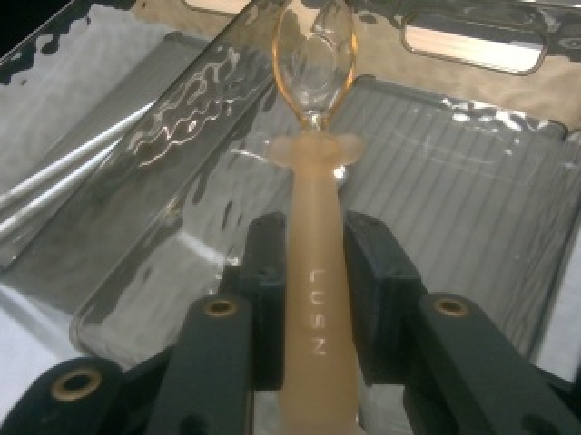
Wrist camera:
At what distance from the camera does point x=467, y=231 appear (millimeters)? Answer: The estimated depth of point x=467, y=231 from the camera is 232 mm.
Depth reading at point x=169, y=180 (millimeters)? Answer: Looking through the camera, point x=169, y=180 is about 245 mm away.
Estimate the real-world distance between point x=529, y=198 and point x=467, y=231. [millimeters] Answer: A straight line from point x=529, y=198 to point x=467, y=231 would be 43 mm long.
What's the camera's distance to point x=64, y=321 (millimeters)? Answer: The depth at point x=64, y=321 is 243 mm.
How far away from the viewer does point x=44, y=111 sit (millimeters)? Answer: Point x=44, y=111 appears at a camera distance of 311 mm.
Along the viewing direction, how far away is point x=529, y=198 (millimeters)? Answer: Point x=529, y=198 has a depth from the camera of 237 mm.
